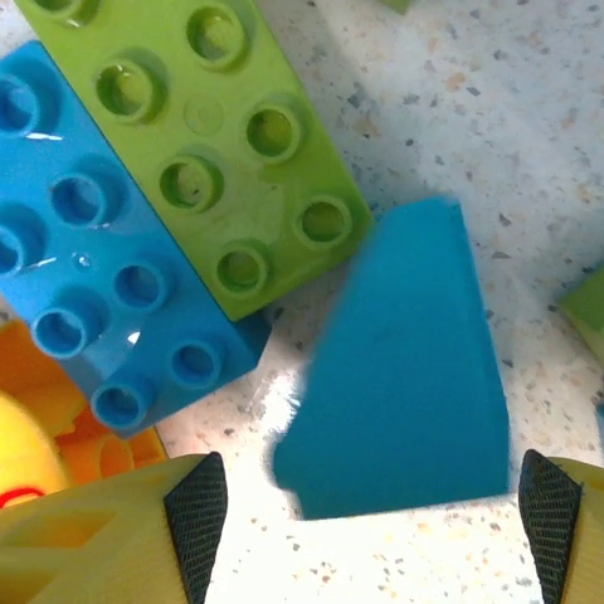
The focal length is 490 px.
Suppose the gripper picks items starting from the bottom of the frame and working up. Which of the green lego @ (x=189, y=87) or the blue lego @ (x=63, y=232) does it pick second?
the green lego
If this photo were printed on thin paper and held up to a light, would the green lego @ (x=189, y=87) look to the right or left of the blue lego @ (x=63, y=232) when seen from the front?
right
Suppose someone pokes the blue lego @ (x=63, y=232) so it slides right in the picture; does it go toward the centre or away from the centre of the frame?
toward the centre
